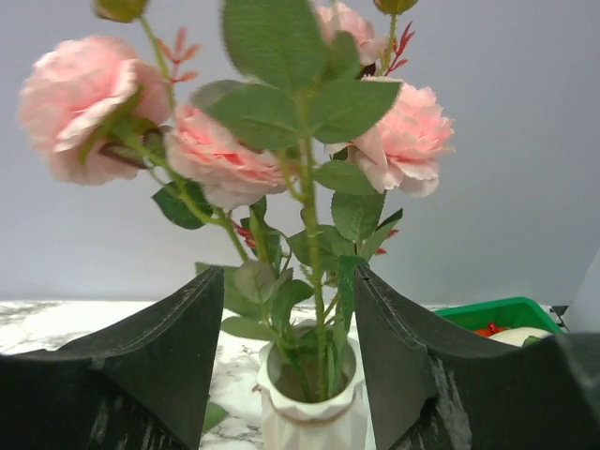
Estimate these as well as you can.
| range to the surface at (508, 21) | 36.3cm. |
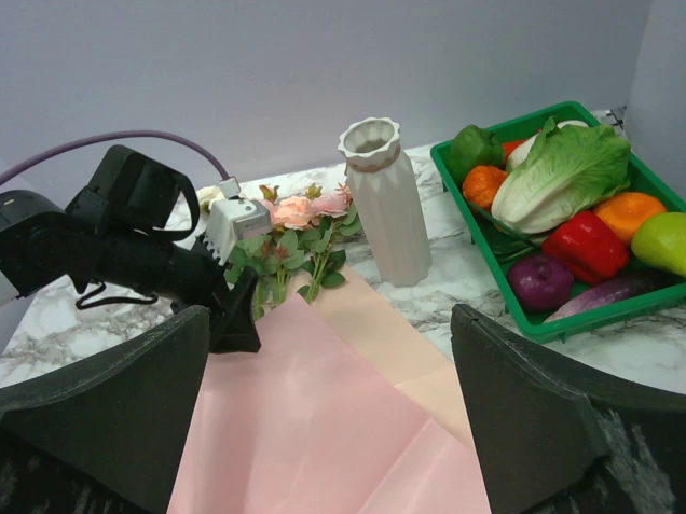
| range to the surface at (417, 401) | 51.0cm. |
